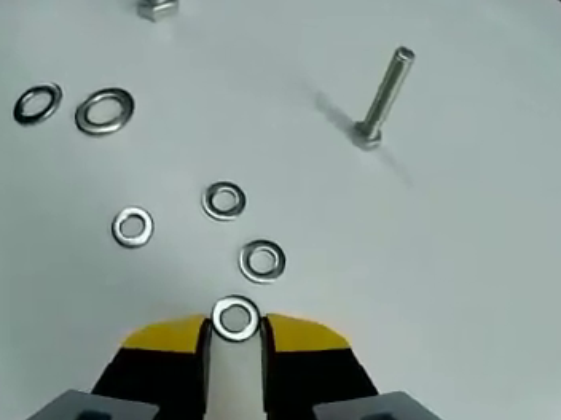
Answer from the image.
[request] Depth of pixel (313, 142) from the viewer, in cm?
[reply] 17.5 cm
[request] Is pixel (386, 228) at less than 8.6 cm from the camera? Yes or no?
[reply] no
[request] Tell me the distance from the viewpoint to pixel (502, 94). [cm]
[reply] 23.1 cm
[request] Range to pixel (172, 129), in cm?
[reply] 16.7 cm
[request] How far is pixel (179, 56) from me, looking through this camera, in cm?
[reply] 19.4 cm
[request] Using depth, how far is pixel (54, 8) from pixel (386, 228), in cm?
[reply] 31.8 cm
